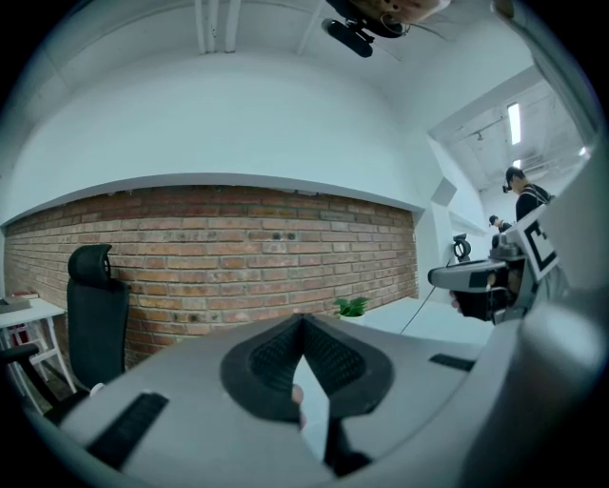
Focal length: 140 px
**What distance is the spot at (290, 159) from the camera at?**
approximately 57.5 centimetres

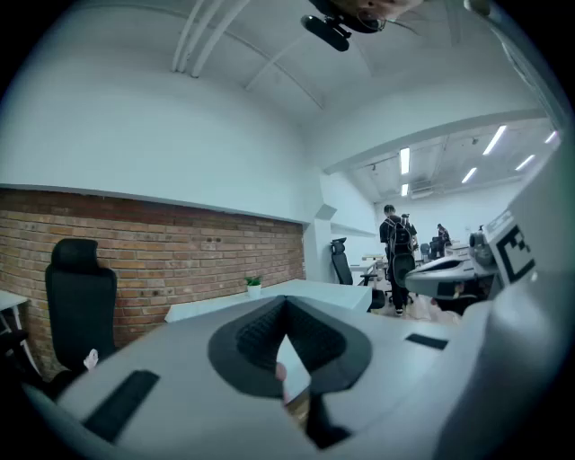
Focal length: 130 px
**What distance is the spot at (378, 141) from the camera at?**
approximately 118.7 centimetres

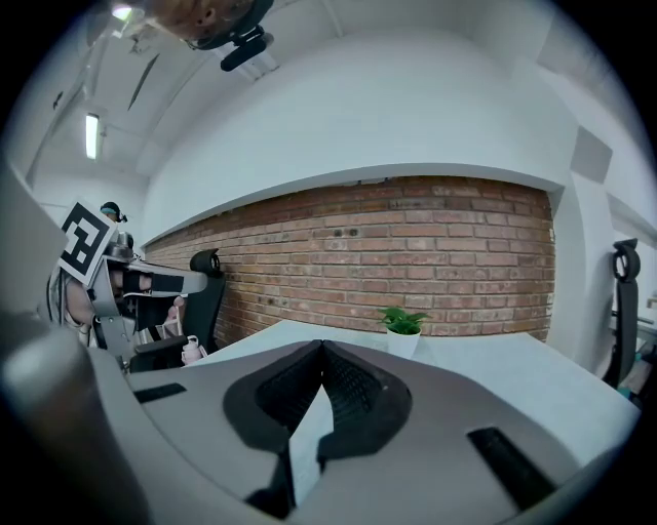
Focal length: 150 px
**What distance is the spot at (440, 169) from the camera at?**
approximately 46.0 centimetres

